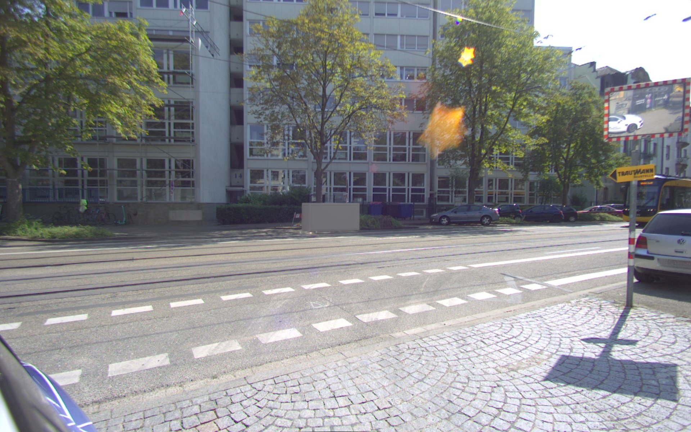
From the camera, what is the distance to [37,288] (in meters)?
5.60

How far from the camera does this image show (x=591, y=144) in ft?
103

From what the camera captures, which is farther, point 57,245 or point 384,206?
point 384,206

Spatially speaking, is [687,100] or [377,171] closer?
[687,100]

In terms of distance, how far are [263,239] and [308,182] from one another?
18.1m

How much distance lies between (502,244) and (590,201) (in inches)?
1741

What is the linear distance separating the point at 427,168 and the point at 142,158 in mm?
23204

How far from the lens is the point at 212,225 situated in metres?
22.0

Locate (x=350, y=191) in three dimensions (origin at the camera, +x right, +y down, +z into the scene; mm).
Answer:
(987, -2057, 33086)

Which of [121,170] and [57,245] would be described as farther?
[121,170]

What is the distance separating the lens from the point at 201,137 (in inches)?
940

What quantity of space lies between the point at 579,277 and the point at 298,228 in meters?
14.7

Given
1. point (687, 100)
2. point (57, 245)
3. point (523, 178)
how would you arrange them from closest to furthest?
point (687, 100) → point (57, 245) → point (523, 178)

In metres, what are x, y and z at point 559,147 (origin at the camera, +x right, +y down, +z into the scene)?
(18.82, -5.64, 30.84)

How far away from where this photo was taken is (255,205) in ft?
81.0

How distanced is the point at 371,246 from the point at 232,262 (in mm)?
4831

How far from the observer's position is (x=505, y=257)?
9.53 m

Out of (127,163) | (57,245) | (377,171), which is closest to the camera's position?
(57,245)

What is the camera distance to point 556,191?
134 ft

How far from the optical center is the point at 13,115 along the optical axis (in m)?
14.1

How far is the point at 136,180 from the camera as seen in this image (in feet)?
77.0

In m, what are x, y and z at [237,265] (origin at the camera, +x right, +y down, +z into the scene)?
(-2.23, 1.06, 7.80)

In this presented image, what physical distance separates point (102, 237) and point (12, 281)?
7836 mm
